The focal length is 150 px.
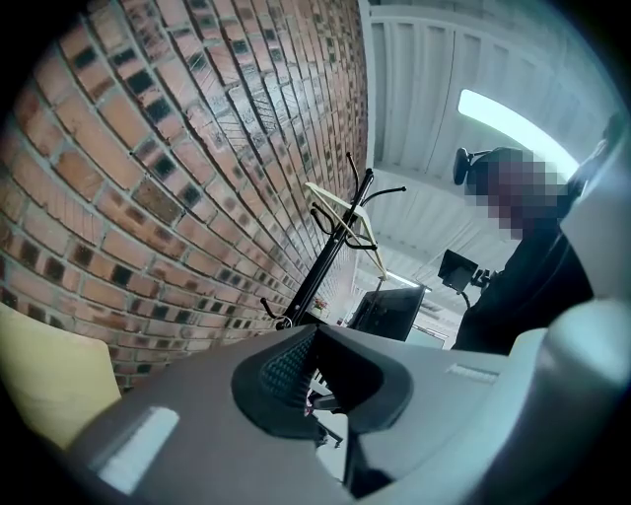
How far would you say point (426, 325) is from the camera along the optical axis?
3761 millimetres

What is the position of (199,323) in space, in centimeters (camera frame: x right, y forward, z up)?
(-38.5, 40.3, -24.3)

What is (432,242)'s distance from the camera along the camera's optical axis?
2.100m

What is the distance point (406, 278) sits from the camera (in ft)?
8.764

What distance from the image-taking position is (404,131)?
1.112 metres

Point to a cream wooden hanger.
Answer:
(361, 211)

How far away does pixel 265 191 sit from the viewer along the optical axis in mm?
464

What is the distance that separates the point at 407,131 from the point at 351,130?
887 mm

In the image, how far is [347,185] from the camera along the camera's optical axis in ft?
3.467

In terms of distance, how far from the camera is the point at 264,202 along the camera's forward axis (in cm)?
47.9

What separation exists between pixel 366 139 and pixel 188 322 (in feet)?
5.134

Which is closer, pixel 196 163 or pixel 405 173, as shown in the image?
pixel 196 163

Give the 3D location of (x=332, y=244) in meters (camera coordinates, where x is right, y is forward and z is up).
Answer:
(0.062, 0.483, 0.023)

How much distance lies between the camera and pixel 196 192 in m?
0.281

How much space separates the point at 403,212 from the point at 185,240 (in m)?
2.421

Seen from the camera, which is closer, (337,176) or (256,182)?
(256,182)

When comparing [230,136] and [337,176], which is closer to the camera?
[230,136]

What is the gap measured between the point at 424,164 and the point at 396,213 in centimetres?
89.2
